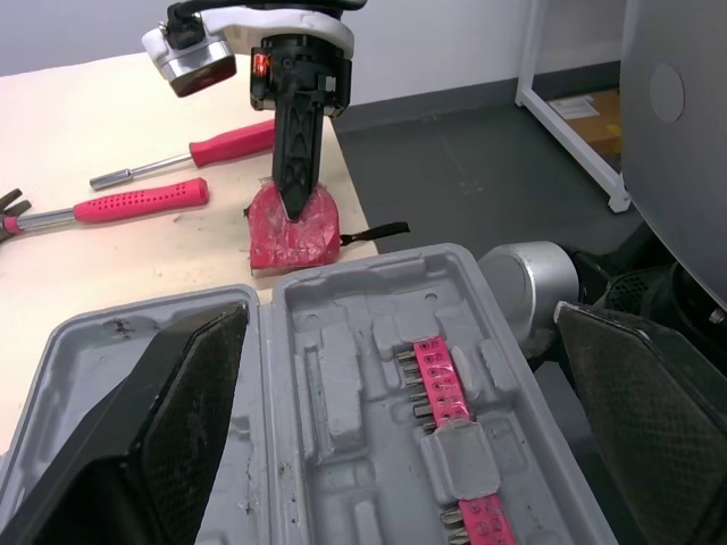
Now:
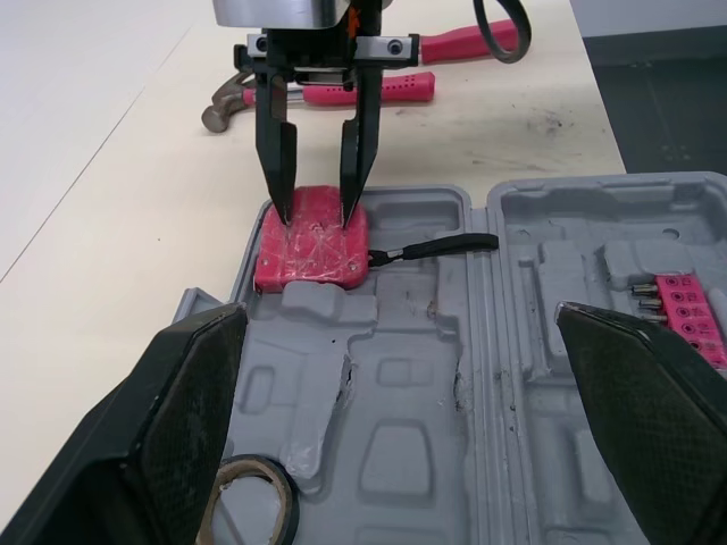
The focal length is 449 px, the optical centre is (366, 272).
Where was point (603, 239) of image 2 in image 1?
[377, 313]
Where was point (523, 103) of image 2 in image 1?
hidden
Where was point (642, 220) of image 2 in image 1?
[405, 291]
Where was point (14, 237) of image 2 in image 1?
out of view
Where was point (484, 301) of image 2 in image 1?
[270, 396]
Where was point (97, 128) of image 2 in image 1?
out of view
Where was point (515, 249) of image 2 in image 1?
[301, 337]
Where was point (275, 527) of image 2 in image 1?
out of view
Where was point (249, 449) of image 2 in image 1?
out of view
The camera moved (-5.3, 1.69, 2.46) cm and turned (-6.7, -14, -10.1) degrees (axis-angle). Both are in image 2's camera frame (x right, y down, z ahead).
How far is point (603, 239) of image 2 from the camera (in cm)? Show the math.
Same point in image 1: (377, 313)
Lens distortion: small
Without the rotation = (377, 313) rotated by (6.7, 14, 10.1) degrees = (486, 272)
Disparity in x = 486 - 603 = -117 px
Pixels from centre = 486 - 366 = 120 px
Depth = (focal length * move right - pixels from centre * move ahead) / disparity = (449 * (-5.3) - 120 * 2.46) / (-117) = (-2379.7 - 295.2) / (-117) = -2674.9 / (-117) = 22.9 cm
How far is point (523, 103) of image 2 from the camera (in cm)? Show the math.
Same point in image 1: hidden, so can't triangulate
Depth ≈ 31.7 cm
